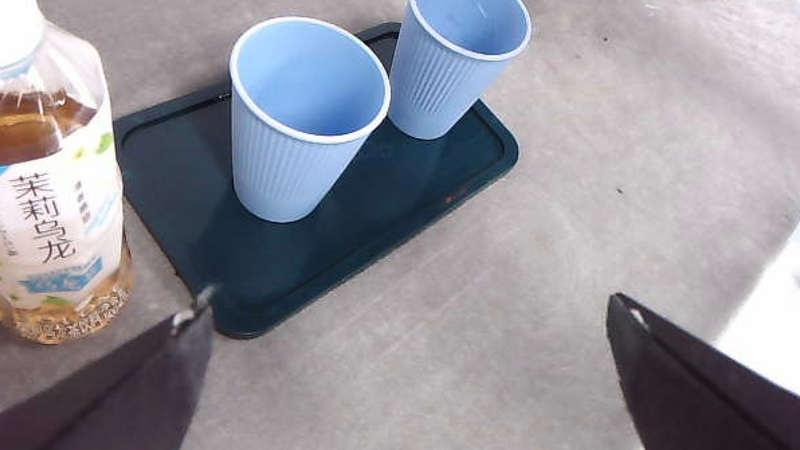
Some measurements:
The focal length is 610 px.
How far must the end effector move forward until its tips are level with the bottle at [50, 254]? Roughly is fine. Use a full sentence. The approach-axis offset between the TCP and the bottle at [50, 254] is 10 centimetres.
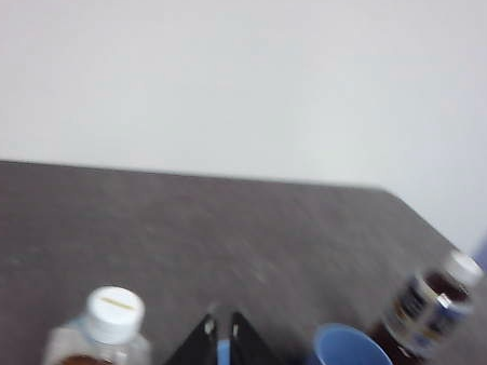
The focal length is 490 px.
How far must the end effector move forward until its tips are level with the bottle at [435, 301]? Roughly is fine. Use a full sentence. The approach-axis offset between the TCP and the bottle at [435, 301] is 34 centimetres.
